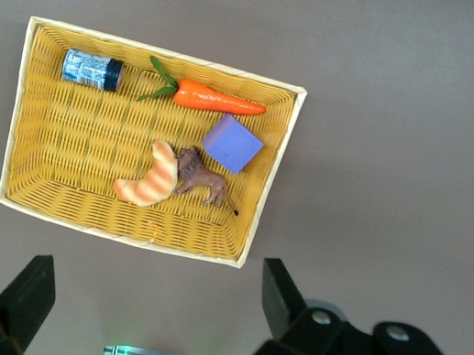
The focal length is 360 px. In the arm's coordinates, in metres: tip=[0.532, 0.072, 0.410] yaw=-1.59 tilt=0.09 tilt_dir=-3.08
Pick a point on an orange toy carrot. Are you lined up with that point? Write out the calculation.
Orange toy carrot: pixel (192, 94)
Spot straight below the gripper: (174, 123)
Offset right in the picture ≈ 0.028 m
Offset up in the picture ≈ 0.048 m
Picture right, in the arm's axes = (cos(yaw), sin(yaw)) = (cos(-1.59), sin(-1.59)) = (-0.019, -1.000)
Picture up, in the arm's axes = (-sin(yaw), cos(yaw)) = (1.000, -0.019)
Move = offset right × picture right + offset up × picture up = 0.028 × (-0.019, -1.000) + 0.048 × (1.000, -0.019) = (0.047, -0.029) m
Goal = tip + move = (0.532, 0.072) + (0.047, -0.029) = (0.579, 0.043) m
Length of the move = √(0.047² + (-0.029)²) = 0.055 m
Lined up (within 0.02 m)? 0.055 ≥ 0.02, so no
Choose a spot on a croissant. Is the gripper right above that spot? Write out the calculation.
Croissant: pixel (143, 192)
Spot straight below the gripper: (174, 123)
Offset right in the picture ≈ -0.050 m
Offset up in the picture ≈ -0.103 m
Picture right, in the arm's axes = (cos(yaw), sin(yaw)) = (cos(-1.59), sin(-1.59)) = (-0.019, -1.000)
Picture up, in the arm's axes = (-sin(yaw), cos(yaw)) = (1.000, -0.019)
Move = offset right × picture right + offset up × picture up = -0.050 × (-0.019, -1.000) + (-0.103) × (1.000, -0.019) = (-0.102, 0.052) m
Goal = tip + move = (0.532, 0.072) + (-0.102, 0.052) = (0.430, 0.124) m
Length of the move = √((-0.102)² + 0.052²) = 0.114 m
Lined up (within 0.02 m)? 0.114 ≥ 0.02, so no
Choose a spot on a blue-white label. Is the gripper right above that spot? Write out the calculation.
Blue-white label: pixel (84, 69)
Spot straight below the gripper: (174, 123)
Offset right in the picture ≈ -0.123 m
Offset up in the picture ≈ 0.087 m
Picture right, in the arm's axes = (cos(yaw), sin(yaw)) = (cos(-1.59), sin(-1.59)) = (-0.019, -1.000)
Picture up, in the arm's axes = (-sin(yaw), cos(yaw)) = (1.000, -0.019)
Move = offset right × picture right + offset up × picture up = -0.123 × (-0.019, -1.000) + 0.087 × (1.000, -0.019) = (0.089, 0.121) m
Goal = tip + move = (0.532, 0.072) + (0.089, 0.121) = (0.621, 0.193) m
Length of the move = √(0.089² + 0.121²) = 0.150 m
Lined up (within 0.02 m)? 0.150 ≥ 0.02, so no
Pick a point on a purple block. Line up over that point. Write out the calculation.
Purple block: pixel (229, 144)
Spot straight below the gripper: (174, 123)
Offset right in the picture ≈ 0.078 m
Offset up in the picture ≈ -0.020 m
Picture right, in the arm's axes = (cos(yaw), sin(yaw)) = (cos(-1.59), sin(-1.59)) = (-0.019, -1.000)
Picture up, in the arm's axes = (-sin(yaw), cos(yaw)) = (1.000, -0.019)
Move = offset right × picture right + offset up × picture up = 0.078 × (-0.019, -1.000) + (-0.020) × (1.000, -0.019) = (-0.021, -0.078) m
Goal = tip + move = (0.532, 0.072) + (-0.021, -0.078) = (0.511, -0.006) m
Length of the move = √((-0.021)² + (-0.078)²) = 0.081 m
Lined up already (within 0.02 m)? 0.081 ≥ 0.02, so no
